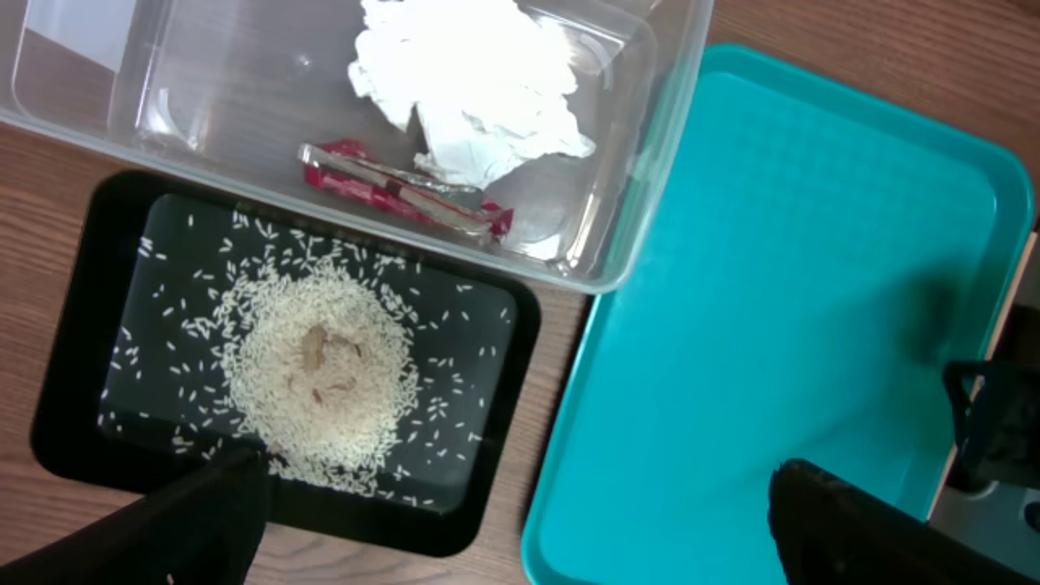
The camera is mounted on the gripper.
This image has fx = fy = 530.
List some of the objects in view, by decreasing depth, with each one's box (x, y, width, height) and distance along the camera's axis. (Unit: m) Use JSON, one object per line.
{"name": "turquoise tray", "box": [523, 46, 511, 539], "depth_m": 0.391}
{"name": "white rice pile", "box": [206, 258, 213, 238], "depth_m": 0.350}
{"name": "black tray", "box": [31, 172, 509, 384], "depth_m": 0.342}
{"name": "clear plastic container", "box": [0, 0, 713, 292], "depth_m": 0.331}
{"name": "crumpled white tissue", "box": [348, 0, 247, 188], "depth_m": 0.322}
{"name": "red candy wrapper", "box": [301, 140, 213, 99], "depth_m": 0.320}

